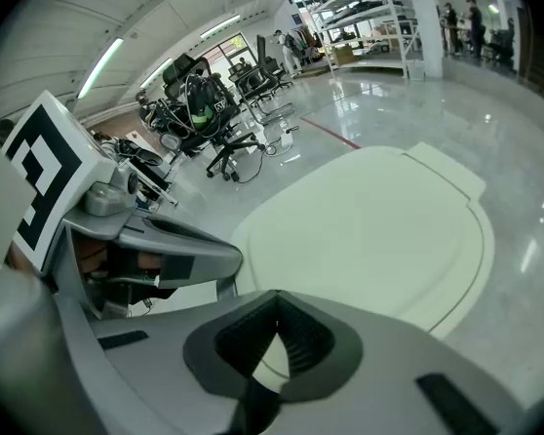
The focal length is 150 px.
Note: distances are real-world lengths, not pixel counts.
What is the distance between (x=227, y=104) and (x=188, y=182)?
4.194 feet

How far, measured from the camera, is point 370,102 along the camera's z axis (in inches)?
38.19

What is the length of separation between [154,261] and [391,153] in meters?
0.256

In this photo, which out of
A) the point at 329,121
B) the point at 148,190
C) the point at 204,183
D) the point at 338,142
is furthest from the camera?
the point at 148,190

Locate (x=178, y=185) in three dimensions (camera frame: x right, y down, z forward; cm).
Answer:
(-146.5, -50.1, 209.1)

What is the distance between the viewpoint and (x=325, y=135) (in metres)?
0.954

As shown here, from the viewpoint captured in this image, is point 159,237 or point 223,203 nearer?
point 159,237

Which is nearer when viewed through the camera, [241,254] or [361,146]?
[241,254]

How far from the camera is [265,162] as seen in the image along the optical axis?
110.1 cm

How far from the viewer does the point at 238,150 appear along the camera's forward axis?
1537mm

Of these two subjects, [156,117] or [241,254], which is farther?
[156,117]

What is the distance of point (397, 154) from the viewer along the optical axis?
0.135 m

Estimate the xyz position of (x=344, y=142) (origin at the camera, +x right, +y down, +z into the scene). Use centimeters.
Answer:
(45.1, -47.1, 80.9)

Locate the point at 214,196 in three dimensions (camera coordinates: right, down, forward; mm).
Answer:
(-485, -179, 1206)

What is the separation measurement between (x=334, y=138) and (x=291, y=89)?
2995 mm

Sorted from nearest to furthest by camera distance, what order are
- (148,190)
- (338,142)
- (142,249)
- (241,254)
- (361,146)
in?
1. (142,249)
2. (241,254)
3. (361,146)
4. (338,142)
5. (148,190)

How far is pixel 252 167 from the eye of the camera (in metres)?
1.153

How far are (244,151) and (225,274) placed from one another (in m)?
1.520

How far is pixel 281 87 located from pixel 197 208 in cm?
411.8

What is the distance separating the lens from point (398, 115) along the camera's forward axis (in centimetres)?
72.7

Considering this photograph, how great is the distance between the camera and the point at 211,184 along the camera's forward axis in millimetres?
1400

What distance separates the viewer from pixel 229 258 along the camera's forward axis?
12.4cm

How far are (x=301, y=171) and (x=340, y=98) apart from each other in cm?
124.9
